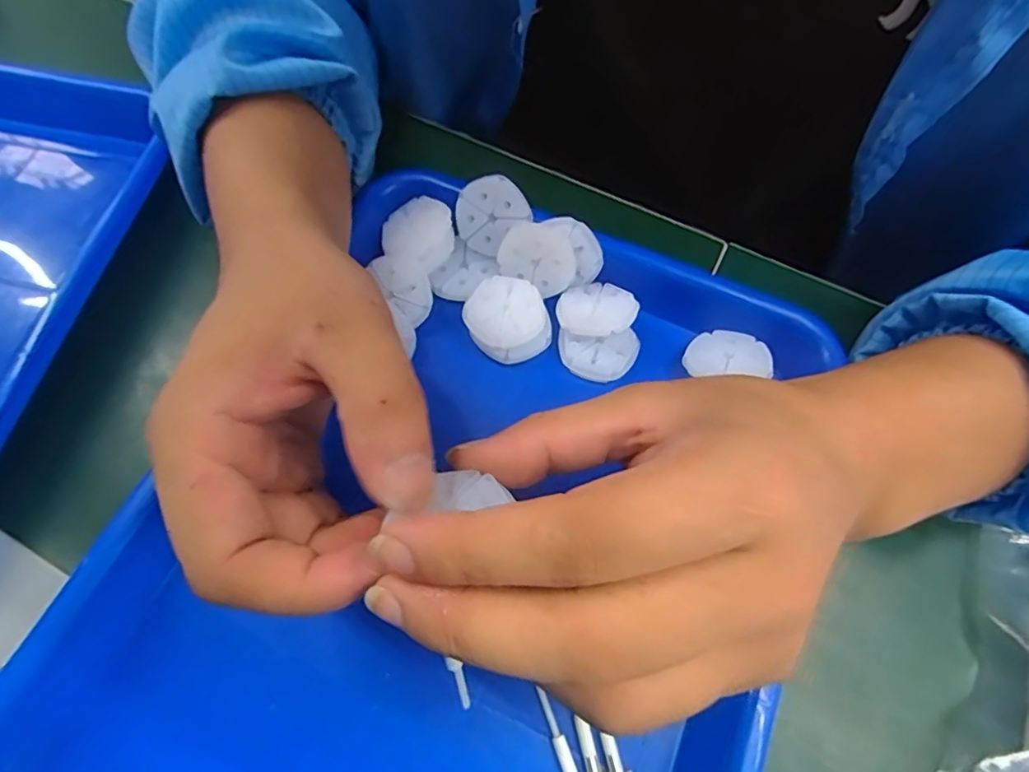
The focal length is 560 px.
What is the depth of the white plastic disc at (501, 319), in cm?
26.8
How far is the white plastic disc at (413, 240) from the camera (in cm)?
28.1
